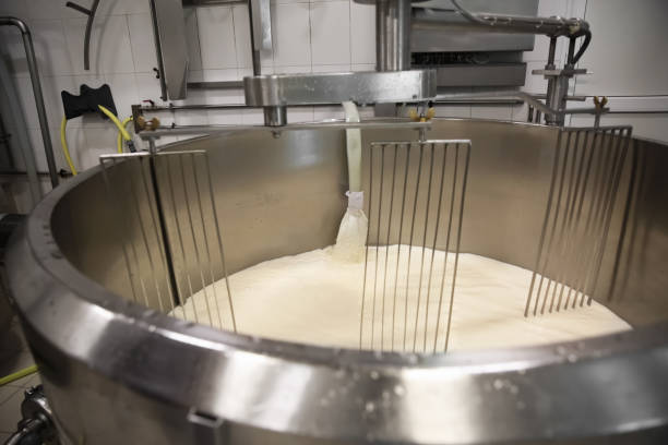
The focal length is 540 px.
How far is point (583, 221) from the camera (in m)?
1.826
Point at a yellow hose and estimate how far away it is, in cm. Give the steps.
Location: (66, 145)
Opposite edges: (62, 117), (72, 173)
Apparent size = √((72 − 62)² + (173 − 117)²) = 57 px
Actual size ≈ 30.1 cm
Distance = focal length × actual size ÷ apparent size = 540 × 30.1 ÷ 57 = 285.2 cm
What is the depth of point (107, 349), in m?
0.821
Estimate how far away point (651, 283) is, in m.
1.594
